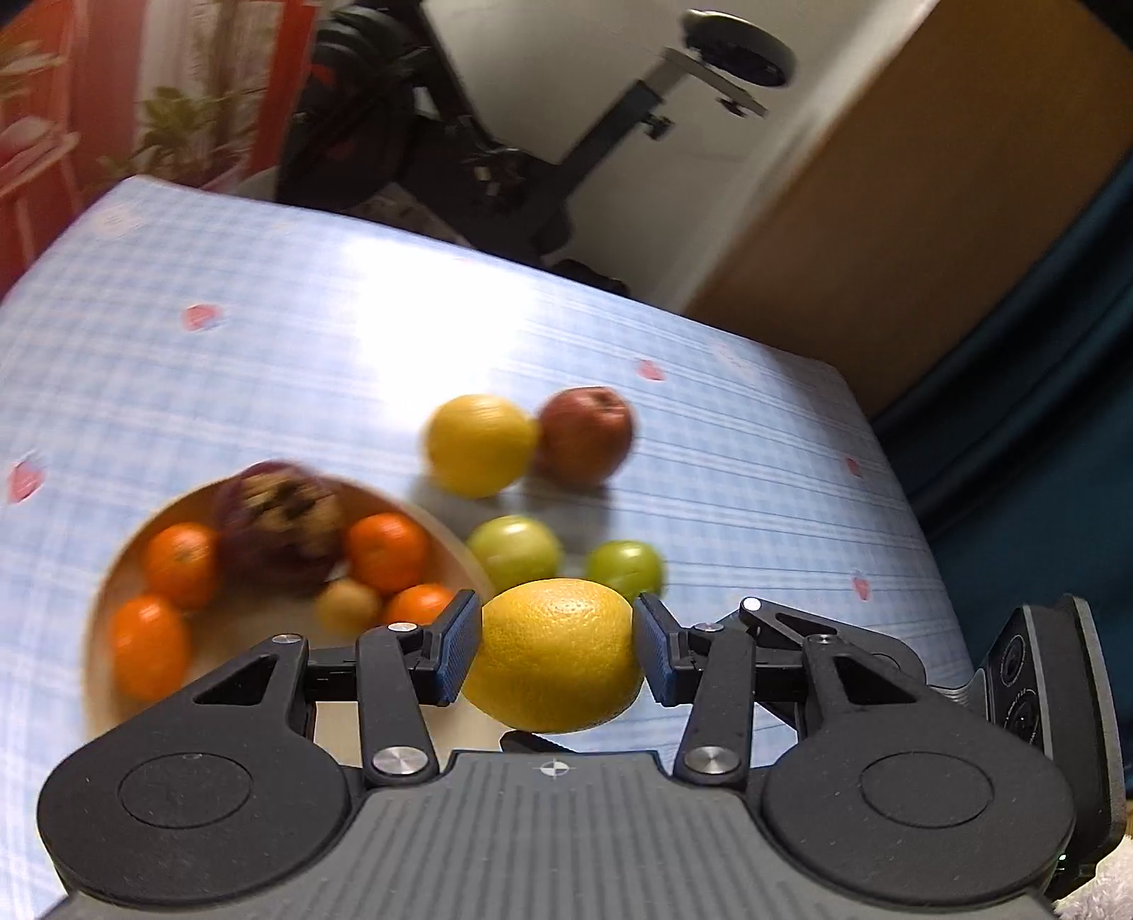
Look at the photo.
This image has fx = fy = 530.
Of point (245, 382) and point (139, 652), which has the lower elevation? Point (245, 382).
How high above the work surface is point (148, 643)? 1.4 inches.
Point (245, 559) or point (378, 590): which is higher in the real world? Point (245, 559).
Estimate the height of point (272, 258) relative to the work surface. 0.0 inches.
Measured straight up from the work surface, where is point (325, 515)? 2.2 inches.
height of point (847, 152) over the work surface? 9.7 inches.
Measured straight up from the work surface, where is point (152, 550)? 1.3 inches.
